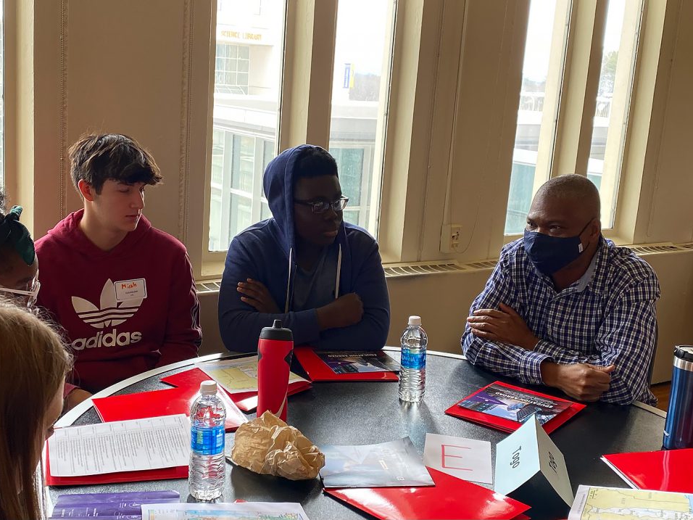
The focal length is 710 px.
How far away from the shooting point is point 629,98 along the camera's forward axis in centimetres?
391

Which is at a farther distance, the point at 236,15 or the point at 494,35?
the point at 494,35

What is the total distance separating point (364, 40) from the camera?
120 inches

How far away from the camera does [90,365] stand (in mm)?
2133

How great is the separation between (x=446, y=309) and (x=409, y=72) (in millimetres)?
1096

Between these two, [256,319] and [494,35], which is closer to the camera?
[256,319]

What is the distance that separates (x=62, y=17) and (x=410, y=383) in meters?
1.57

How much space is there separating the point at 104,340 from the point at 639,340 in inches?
61.5

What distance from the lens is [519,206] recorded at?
3.76 metres

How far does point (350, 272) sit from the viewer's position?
2291 millimetres

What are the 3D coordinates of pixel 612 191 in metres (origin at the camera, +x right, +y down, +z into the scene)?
(1.54, -0.39, 4.05)

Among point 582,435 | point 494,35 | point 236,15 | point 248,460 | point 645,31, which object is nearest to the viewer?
point 248,460

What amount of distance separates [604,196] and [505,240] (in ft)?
2.65

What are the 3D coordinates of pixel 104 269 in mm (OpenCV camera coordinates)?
(-737, 29, 2157)

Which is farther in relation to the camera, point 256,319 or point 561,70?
point 561,70

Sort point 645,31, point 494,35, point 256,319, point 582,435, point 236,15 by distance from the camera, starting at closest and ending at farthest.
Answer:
point 582,435, point 256,319, point 236,15, point 494,35, point 645,31

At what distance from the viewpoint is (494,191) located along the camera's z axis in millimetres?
3439

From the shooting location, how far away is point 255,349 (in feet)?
6.91

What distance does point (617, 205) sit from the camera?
4.07 metres

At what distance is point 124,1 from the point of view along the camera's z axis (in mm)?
2321

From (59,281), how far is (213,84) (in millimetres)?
1008

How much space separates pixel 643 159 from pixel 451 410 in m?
2.84

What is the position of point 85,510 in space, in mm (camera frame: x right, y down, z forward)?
(-414, 399, 1126)
